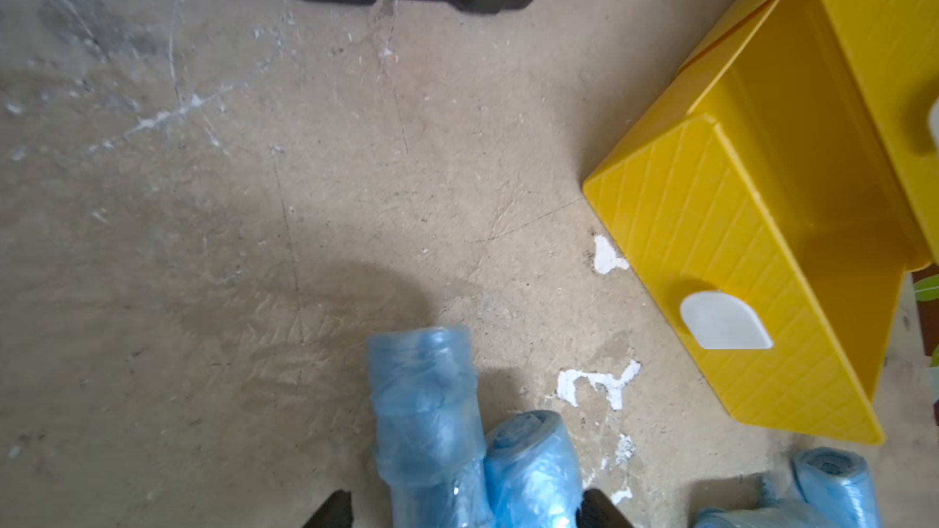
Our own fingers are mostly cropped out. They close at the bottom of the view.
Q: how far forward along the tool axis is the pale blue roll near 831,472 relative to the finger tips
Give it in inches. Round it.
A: 4 in.
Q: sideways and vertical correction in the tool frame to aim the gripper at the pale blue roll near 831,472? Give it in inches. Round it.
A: Right: 10 in, then down: 5 in.
